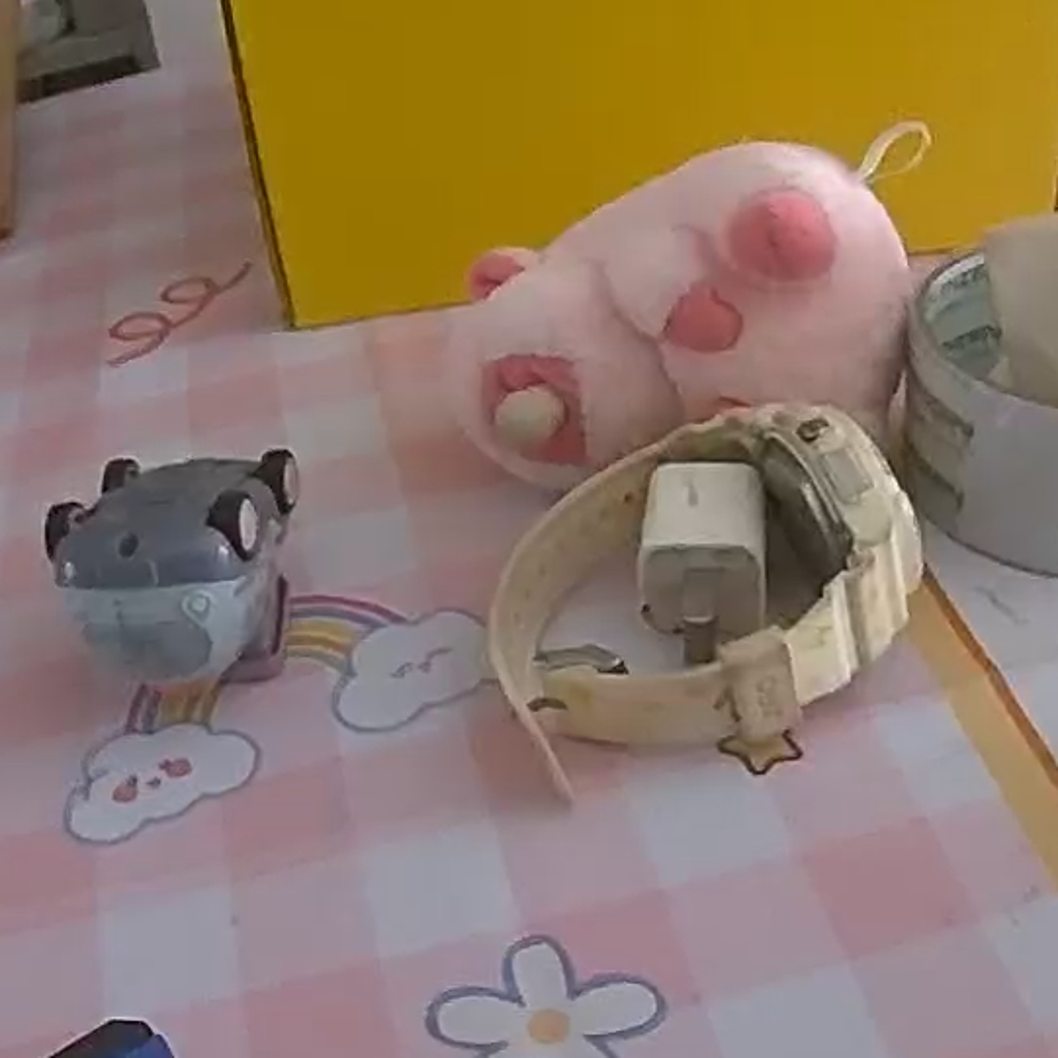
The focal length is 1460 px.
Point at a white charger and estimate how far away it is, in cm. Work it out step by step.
Position in the image: (701, 527)
Edges: (638, 562), (765, 562)
Size in pixels = 765 − 638 = 127 px
Real size ≈ 2.6 cm
Distance = focal length × real size ÷ size in pixels = 1460 × 2.6 ÷ 127 = 29.9 cm
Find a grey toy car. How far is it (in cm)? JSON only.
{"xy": [178, 562], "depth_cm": 27.2}
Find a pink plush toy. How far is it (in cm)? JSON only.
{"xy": [687, 298], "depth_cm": 30.7}
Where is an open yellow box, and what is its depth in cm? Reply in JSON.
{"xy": [658, 53], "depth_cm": 37.4}
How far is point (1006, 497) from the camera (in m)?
0.317
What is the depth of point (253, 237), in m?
0.467
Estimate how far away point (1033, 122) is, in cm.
40.4
